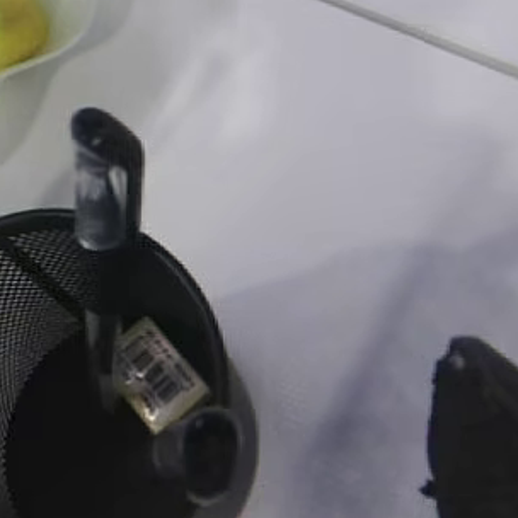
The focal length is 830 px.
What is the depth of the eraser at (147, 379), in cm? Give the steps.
Physical size ≈ 2.1 cm
Edge pixels: (125, 398), (179, 354)
Size in the image = √((179 − 125)² + (398 − 354)²) = 70 px
Depth = focal length × physical size / size in the image = 830 × 2.1 / 70 = 24.9 cm
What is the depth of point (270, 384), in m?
0.269
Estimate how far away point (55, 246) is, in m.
0.205
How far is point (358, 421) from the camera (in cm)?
26.1
